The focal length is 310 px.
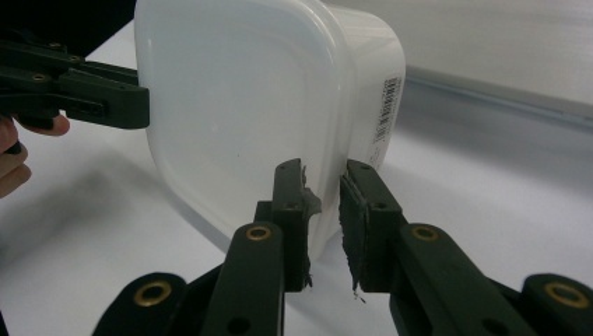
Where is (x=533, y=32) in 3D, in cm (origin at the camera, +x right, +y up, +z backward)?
(14.8, 8.4, -18.8)

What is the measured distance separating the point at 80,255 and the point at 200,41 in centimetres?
18.8

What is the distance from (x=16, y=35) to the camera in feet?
0.58

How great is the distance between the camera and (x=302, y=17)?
3.53 inches

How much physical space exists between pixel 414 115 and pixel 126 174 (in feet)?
0.76

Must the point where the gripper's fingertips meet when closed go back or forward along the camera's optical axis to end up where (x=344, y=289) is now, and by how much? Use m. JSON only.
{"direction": "forward", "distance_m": 0.046}

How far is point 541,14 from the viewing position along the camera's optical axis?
193 millimetres

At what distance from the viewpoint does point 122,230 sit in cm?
22.4

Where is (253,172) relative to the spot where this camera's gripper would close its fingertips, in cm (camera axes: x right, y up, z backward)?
(-2.9, 0.4, -3.1)

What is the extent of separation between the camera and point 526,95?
17.0 centimetres

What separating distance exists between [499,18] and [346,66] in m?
0.18

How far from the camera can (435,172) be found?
17.6cm

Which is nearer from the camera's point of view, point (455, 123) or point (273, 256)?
point (273, 256)

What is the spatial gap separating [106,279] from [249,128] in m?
0.16

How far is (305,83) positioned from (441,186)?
11.5cm

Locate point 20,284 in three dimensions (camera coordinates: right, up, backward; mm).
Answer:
(-203, -87, -223)

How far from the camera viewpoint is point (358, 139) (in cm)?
10.9

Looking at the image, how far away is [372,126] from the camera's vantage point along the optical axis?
11.7cm

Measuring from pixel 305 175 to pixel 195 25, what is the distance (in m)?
0.09

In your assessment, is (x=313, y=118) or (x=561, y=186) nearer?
(x=313, y=118)

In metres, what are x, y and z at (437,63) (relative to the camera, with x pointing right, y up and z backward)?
(0.092, 0.068, -0.197)

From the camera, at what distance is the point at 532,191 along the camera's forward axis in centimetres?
15.5

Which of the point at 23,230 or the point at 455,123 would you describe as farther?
the point at 23,230

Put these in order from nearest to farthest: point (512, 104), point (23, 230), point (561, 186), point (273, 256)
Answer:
point (273, 256)
point (561, 186)
point (512, 104)
point (23, 230)

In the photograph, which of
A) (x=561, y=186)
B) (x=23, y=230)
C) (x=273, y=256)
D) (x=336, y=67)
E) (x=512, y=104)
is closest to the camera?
(x=273, y=256)

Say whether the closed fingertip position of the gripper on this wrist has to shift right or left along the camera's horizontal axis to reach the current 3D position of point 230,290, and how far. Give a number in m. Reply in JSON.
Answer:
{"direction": "left", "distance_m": 0.020}

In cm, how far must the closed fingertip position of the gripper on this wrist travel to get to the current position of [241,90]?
5.4
